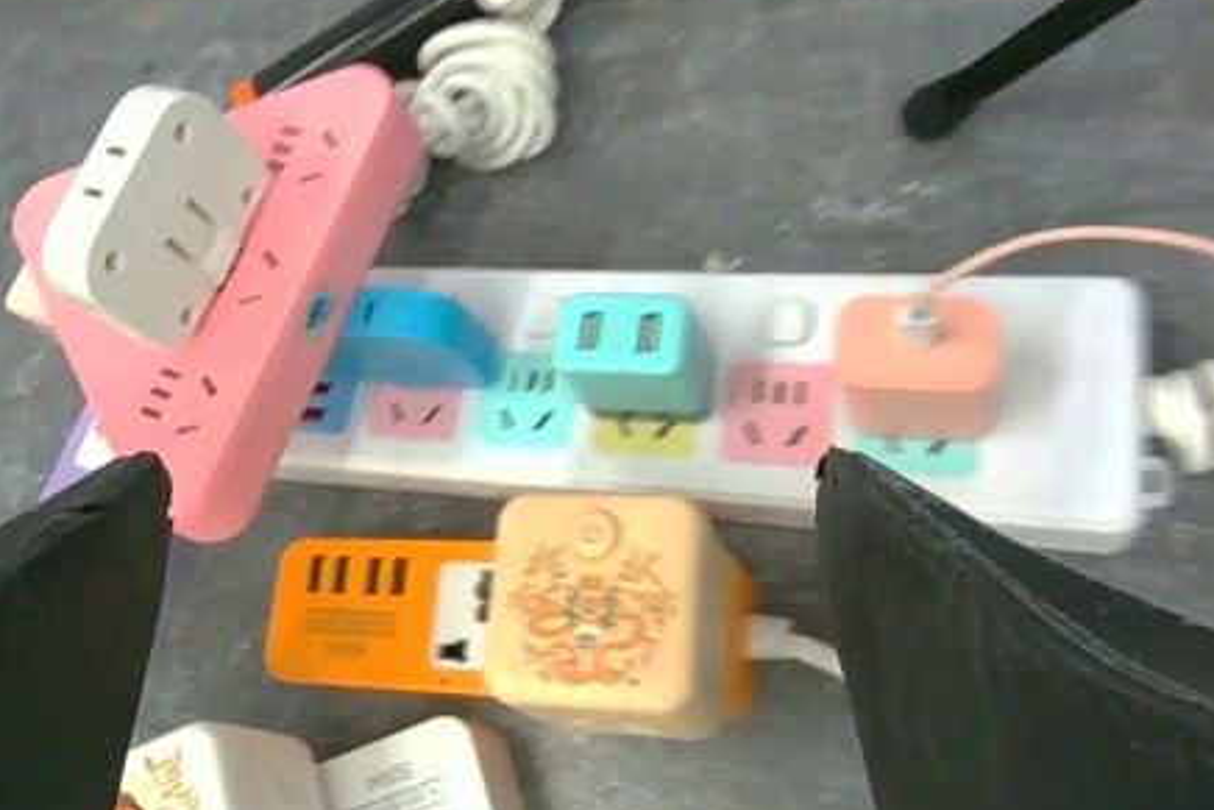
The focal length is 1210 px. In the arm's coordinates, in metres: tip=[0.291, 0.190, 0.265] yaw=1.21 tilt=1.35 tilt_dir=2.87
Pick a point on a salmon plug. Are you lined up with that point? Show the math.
Salmon plug: pixel (917, 368)
Going straight down, the gripper lands at: (796, 737)
Offset right in the picture ≈ 0.052 m
Offset up in the picture ≈ 0.083 m
Picture right, in the arm's axes = (cos(yaw), sin(yaw)) = (cos(1.21), sin(1.21)) = (0.353, 0.936)
Picture up, in the arm's axes = (-sin(yaw), cos(yaw)) = (-0.936, 0.353)
Move = offset right * picture right + offset up * picture up = 0.052 * (0.353, 0.936) + 0.083 * (-0.936, 0.353) = (-0.059, 0.078) m
Target = tip + move = (0.291, 0.190) + (-0.059, 0.078) = (0.232, 0.268) m
Length of the move = sqrt((-0.059)^2 + 0.078^2) = 0.098 m
Lined up (within 0.02 m)? 0.098 >= 0.02, so no
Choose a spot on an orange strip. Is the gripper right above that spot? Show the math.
Orange strip: pixel (371, 613)
Going straight down, the gripper lands at: (796, 737)
Offset right in the picture ≈ -0.129 m
Offset up in the picture ≈ 0.041 m
Picture right, in the arm's axes = (cos(yaw), sin(yaw)) = (cos(1.21), sin(1.21)) = (0.353, 0.936)
Picture up, in the arm's axes = (-sin(yaw), cos(yaw)) = (-0.936, 0.353)
Move = offset right * picture right + offset up * picture up = -0.129 * (0.353, 0.936) + 0.041 * (-0.936, 0.353) = (-0.084, -0.106) m
Target = tip + move = (0.291, 0.190) + (-0.084, -0.106) = (0.207, 0.084) m
Length of the move = sqrt((-0.084)^2 + (-0.106)^2) = 0.135 m
Lined up (within 0.02 m)? 0.135 >= 0.02, so no
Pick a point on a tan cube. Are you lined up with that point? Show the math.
Tan cube: pixel (611, 613)
Going straight down, the gripper lands at: (796, 737)
Offset right in the picture ≈ -0.031 m
Offset up in the picture ≈ 0.020 m
Picture right, in the arm's axes = (cos(yaw), sin(yaw)) = (cos(1.21), sin(1.21)) = (0.353, 0.936)
Picture up, in the arm's axes = (-sin(yaw), cos(yaw)) = (-0.936, 0.353)
Move = offset right * picture right + offset up * picture up = -0.031 * (0.353, 0.936) + 0.020 * (-0.936, 0.353) = (-0.030, -0.022) m
Target = tip + move = (0.291, 0.190) + (-0.030, -0.022) = (0.261, 0.168) m
Length of the move = sqrt((-0.030)^2 + (-0.022)^2) = 0.037 m
Lined up (within 0.02 m)? 0.037 >= 0.02, so no
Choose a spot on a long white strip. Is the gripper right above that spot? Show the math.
Long white strip: pixel (1065, 399)
Going straight down, the gripper lands at: (796, 737)
Offset right in the picture ≈ 0.091 m
Offset up in the picture ≈ 0.085 m
Picture right, in the arm's axes = (cos(yaw), sin(yaw)) = (cos(1.21), sin(1.21)) = (0.353, 0.936)
Picture up, in the arm's axes = (-sin(yaw), cos(yaw)) = (-0.936, 0.353)
Move = offset right * picture right + offset up * picture up = 0.091 * (0.353, 0.936) + 0.085 * (-0.936, 0.353) = (-0.047, 0.115) m
Target = tip + move = (0.291, 0.190) + (-0.047, 0.115) = (0.244, 0.305) m
Length of the move = sqrt((-0.047)^2 + 0.115^2) = 0.124 m
Lined up (within 0.02 m)? 0.124 >= 0.02, so no
